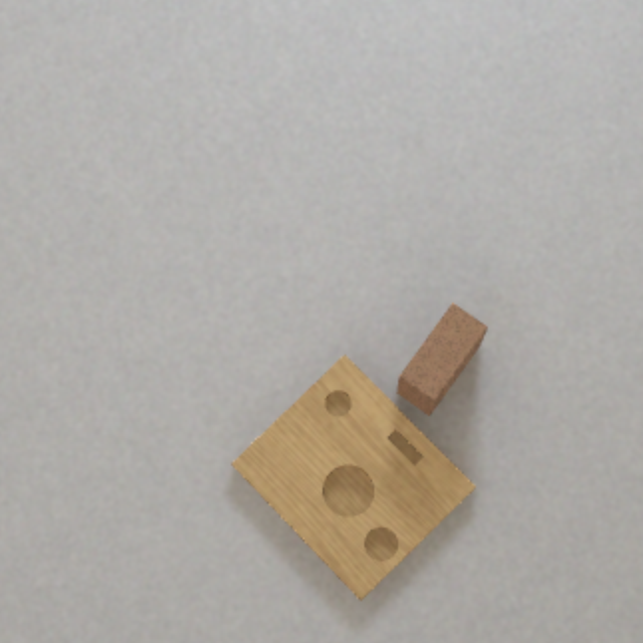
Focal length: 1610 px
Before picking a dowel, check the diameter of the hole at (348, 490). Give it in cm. 3
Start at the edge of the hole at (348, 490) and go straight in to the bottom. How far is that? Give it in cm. 1
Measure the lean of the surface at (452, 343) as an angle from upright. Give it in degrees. 90
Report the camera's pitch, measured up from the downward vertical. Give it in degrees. 11
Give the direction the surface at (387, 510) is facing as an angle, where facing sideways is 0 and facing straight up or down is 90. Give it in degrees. 90
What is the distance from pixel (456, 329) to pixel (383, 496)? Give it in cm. 12
